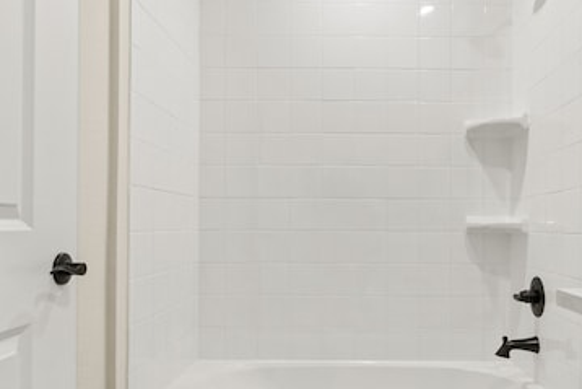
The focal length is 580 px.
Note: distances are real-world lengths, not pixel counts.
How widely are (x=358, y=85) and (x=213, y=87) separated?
0.66 m

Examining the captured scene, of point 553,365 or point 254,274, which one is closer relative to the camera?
point 553,365

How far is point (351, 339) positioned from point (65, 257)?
1.65 m

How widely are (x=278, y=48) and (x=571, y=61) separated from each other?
1.33 meters

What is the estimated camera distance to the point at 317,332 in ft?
8.65

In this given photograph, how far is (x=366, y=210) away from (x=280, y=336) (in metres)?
0.69

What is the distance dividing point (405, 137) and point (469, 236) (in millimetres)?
536

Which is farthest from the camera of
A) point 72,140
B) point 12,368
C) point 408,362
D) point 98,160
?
point 408,362

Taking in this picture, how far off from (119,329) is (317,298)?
1.06m

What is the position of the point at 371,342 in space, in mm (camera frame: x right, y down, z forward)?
(369, 674, 2604)

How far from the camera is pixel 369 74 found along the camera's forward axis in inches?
105

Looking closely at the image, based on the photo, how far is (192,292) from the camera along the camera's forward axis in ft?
8.51

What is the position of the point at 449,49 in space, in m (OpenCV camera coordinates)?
(0.73, -0.66, 2.62)

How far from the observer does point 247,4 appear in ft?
8.96

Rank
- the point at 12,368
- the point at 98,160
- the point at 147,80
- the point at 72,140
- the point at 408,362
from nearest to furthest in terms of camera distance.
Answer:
the point at 12,368 < the point at 72,140 < the point at 98,160 < the point at 147,80 < the point at 408,362

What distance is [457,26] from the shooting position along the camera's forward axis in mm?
2620

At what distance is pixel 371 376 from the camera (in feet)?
8.32

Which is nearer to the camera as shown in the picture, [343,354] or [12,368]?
[12,368]

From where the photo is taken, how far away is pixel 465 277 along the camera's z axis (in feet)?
8.41

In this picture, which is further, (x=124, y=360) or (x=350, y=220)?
(x=350, y=220)

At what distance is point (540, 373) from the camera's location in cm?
205

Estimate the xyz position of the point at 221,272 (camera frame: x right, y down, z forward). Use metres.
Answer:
(-0.30, 0.36, 2.69)

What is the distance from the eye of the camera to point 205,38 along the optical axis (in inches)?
108
